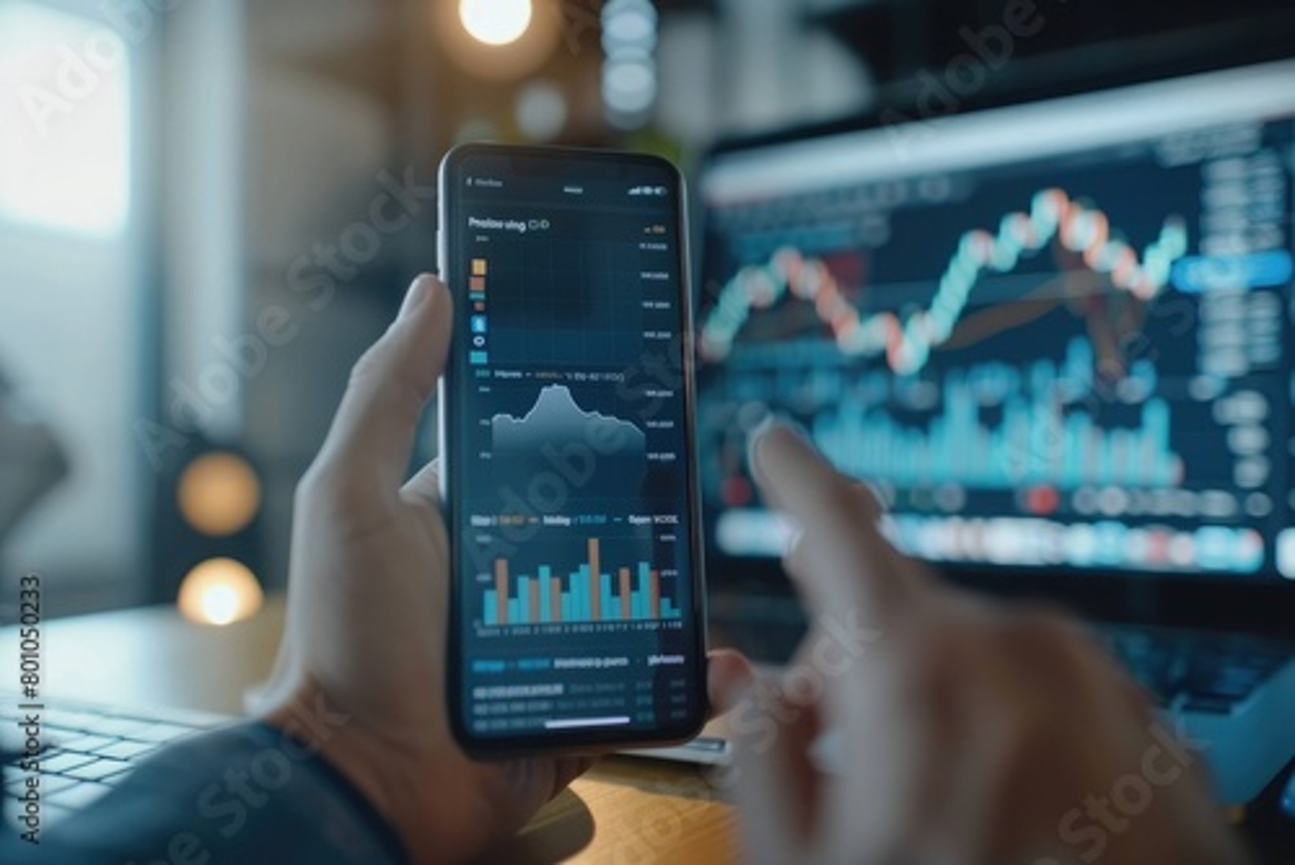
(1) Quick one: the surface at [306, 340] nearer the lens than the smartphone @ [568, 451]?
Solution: No
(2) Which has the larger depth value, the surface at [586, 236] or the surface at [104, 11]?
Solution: The surface at [104, 11] is farther.
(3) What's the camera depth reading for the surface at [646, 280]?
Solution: Maybe 40.8 centimeters.
